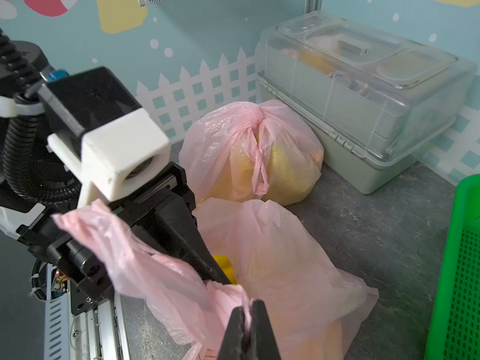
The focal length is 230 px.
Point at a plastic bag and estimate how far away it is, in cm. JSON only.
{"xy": [251, 154], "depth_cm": 36.1}
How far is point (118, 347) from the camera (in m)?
0.380
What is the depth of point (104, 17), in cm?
48.1
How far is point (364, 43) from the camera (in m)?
0.466
